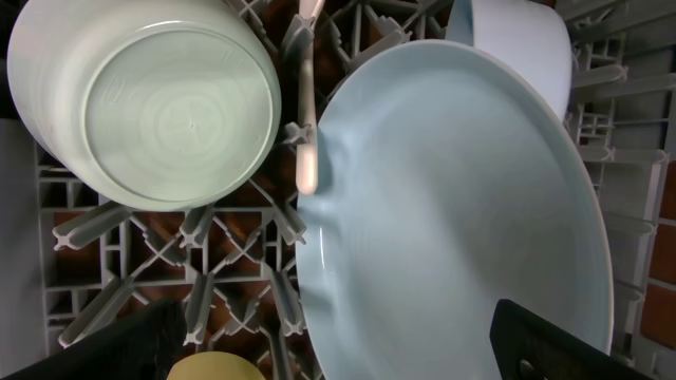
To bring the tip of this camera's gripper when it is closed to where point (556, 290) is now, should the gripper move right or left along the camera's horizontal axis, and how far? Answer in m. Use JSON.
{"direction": "right", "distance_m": 0.071}

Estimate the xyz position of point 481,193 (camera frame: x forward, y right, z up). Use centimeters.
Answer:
(14.0, 6.0, -0.2)

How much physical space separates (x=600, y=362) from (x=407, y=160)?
0.130 m

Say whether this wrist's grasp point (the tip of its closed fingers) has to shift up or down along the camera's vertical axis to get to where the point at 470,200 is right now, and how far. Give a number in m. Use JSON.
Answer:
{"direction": "up", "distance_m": 0.030}

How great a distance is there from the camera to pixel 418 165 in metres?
0.174

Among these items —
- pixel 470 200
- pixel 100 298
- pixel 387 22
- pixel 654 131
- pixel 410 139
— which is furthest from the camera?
pixel 654 131

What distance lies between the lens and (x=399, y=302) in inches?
7.41

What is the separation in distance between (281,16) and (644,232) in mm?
344

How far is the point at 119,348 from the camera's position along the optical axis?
0.223 ft

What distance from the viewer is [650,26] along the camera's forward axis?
11.45 inches

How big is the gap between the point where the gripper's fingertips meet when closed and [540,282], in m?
0.073

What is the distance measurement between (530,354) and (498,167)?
72mm

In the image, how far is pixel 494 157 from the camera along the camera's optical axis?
129 millimetres

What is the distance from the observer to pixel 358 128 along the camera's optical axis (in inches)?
8.25

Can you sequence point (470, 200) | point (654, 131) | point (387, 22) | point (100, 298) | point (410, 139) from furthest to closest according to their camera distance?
point (654, 131) > point (387, 22) > point (100, 298) > point (410, 139) > point (470, 200)

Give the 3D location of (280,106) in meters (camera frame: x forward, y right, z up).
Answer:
(0.179, -0.028, 0.043)

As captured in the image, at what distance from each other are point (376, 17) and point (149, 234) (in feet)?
0.724

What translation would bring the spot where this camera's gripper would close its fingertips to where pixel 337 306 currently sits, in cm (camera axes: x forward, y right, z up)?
(13.2, 0.2, -4.3)

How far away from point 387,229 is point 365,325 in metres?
0.063

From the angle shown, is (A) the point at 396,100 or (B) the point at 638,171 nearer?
(A) the point at 396,100

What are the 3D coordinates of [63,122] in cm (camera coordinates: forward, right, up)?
(12.5, -10.0, 2.4)

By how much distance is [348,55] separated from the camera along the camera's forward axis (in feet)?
0.842

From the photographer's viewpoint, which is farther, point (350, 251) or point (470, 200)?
point (350, 251)

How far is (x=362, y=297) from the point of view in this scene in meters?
0.215

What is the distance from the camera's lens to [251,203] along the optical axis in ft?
0.820
